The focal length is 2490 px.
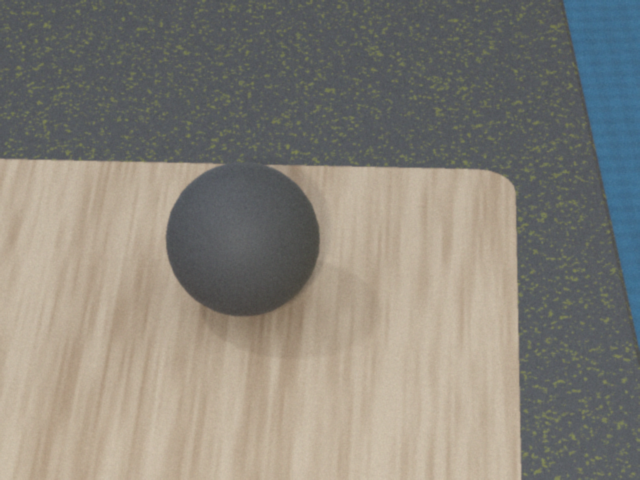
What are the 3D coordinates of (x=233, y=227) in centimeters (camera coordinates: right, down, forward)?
(-3.1, -0.4, 88.8)

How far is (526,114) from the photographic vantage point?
1.026 metres

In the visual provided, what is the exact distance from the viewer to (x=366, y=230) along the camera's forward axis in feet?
3.167

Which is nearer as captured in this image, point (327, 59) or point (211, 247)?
point (211, 247)

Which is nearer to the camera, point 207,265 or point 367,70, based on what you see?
point 207,265

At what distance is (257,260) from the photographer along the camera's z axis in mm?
889

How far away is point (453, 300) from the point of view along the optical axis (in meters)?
0.931

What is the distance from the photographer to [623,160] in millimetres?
2405

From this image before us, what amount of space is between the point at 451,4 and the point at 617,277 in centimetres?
19.9

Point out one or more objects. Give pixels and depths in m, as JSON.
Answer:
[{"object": "ball", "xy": [242, 239], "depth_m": 0.887}]

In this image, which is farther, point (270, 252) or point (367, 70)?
point (367, 70)

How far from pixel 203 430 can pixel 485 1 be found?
0.983ft

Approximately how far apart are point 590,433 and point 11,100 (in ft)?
0.998

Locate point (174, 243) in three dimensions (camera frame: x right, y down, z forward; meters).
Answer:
(-0.053, 0.001, 0.901)

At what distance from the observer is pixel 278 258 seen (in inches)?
35.10

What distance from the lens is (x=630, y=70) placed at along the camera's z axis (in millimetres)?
2526

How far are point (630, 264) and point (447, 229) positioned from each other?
4.378ft

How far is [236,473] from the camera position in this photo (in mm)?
859
